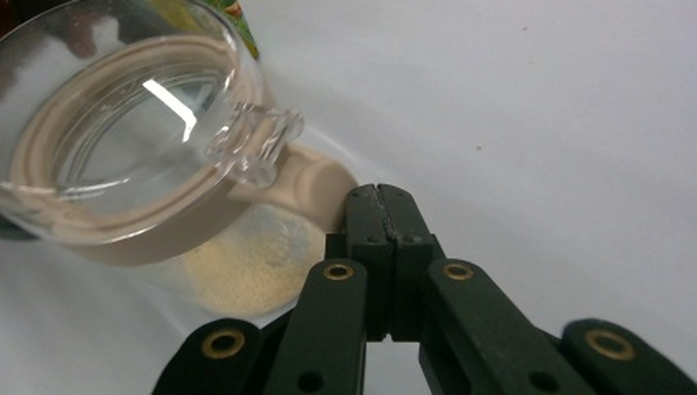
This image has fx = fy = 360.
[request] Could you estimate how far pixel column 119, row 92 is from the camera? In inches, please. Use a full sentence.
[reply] Pixel column 119, row 92 appears at a camera distance of 4.9in.
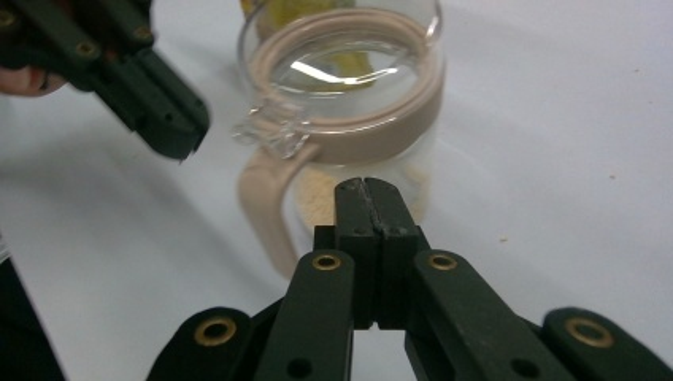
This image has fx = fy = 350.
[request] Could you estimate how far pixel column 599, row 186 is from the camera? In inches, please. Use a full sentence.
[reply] Pixel column 599, row 186 appears at a camera distance of 7.6in.
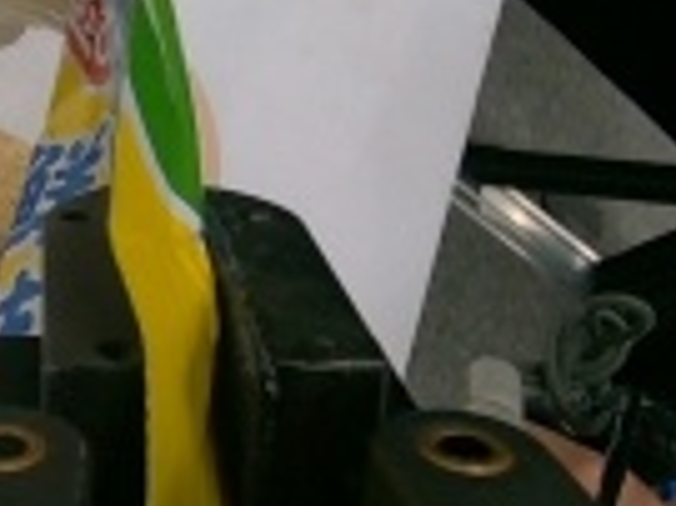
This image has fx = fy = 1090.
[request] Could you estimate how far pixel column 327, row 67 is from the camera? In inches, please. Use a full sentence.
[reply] Pixel column 327, row 67 appears at a camera distance of 16.3in.
